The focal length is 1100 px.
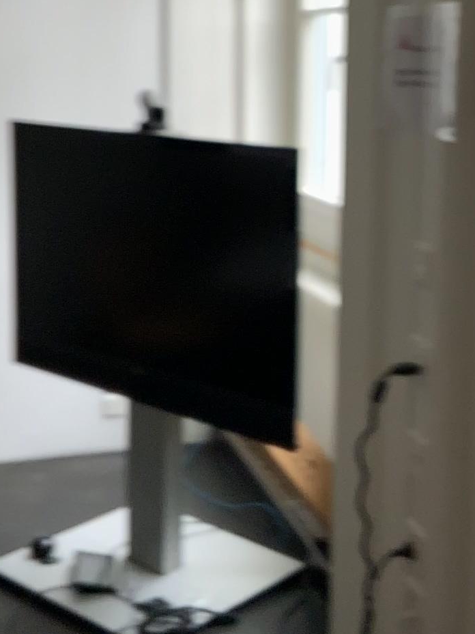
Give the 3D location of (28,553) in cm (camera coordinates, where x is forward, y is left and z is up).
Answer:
(380, 68, -76)

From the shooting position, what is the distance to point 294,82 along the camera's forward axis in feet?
14.8

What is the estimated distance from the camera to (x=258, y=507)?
13.2ft

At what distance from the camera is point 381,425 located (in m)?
2.50

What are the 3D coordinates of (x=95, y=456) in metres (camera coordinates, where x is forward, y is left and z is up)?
(4.55, 0.56, -0.55)

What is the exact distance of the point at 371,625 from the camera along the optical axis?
2563 millimetres

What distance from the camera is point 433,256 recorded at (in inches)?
81.0

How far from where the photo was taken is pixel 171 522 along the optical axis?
3.78 meters

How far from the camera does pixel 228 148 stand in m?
3.16

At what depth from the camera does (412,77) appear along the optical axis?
7.03ft

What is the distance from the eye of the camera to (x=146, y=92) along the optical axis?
172 inches
